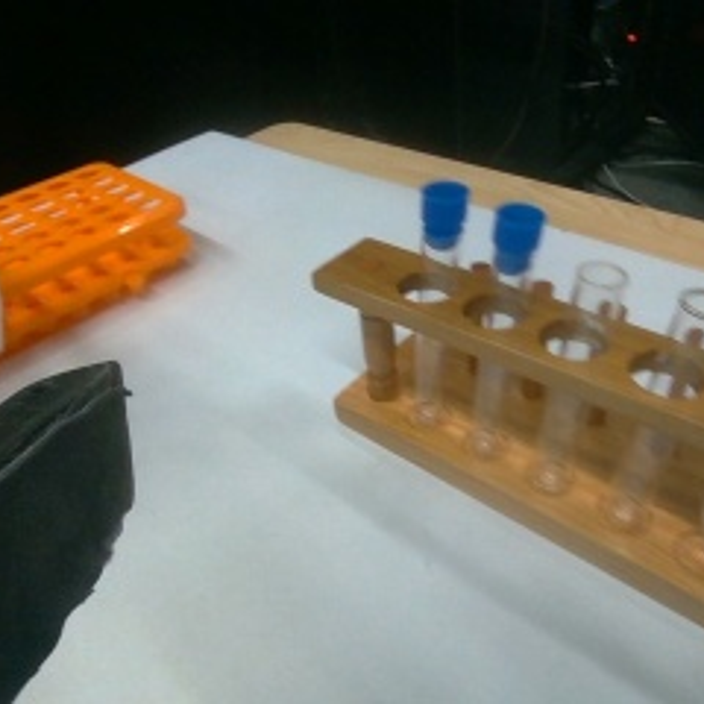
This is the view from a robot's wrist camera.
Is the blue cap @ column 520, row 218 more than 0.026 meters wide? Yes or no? no
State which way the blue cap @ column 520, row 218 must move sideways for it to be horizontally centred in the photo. left
